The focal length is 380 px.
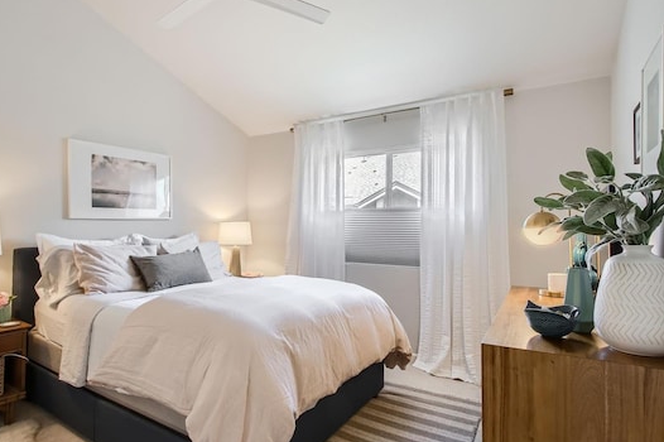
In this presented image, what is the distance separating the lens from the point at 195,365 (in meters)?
1.58

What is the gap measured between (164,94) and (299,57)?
4.85 feet

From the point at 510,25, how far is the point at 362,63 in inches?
43.6

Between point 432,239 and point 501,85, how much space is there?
1393mm

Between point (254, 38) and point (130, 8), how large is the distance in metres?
1.05

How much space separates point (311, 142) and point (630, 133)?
2702mm

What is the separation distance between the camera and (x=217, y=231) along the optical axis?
14.2 feet

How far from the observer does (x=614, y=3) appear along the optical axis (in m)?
2.43

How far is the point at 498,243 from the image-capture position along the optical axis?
3215mm

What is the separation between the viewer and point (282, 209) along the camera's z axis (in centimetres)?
449

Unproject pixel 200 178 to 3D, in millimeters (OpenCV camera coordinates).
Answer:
(-1465, -466, 4117)

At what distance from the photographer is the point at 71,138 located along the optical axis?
299 centimetres

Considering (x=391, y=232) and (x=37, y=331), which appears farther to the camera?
(x=391, y=232)

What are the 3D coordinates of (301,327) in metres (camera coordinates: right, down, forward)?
(-0.15, 0.52, 1.84)

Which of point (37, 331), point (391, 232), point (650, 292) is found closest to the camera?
point (650, 292)

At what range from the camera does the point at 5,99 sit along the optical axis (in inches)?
103

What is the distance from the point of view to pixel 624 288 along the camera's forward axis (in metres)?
1.12

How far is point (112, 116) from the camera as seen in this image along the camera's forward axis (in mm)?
3286

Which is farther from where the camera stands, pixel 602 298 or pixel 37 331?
pixel 37 331

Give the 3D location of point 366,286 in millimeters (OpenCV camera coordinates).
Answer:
(342, 661, 3896)

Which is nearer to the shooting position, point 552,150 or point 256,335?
point 256,335

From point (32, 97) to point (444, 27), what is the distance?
3.12 metres

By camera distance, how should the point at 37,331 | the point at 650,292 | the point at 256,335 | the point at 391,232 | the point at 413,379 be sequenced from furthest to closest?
the point at 391,232, the point at 413,379, the point at 37,331, the point at 256,335, the point at 650,292
